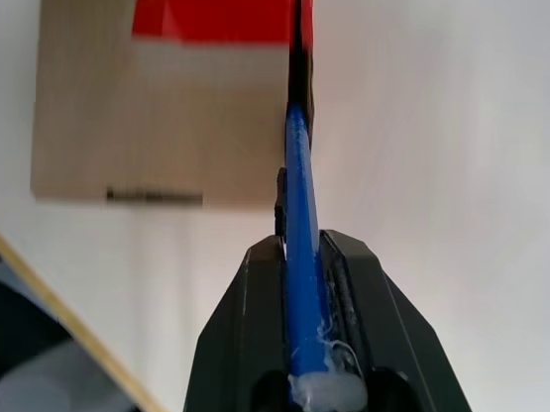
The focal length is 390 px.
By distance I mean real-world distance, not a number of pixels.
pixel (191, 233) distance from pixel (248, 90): 3 inches
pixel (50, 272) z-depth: 8 inches
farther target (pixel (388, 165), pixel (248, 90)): Pixel (388, 165)
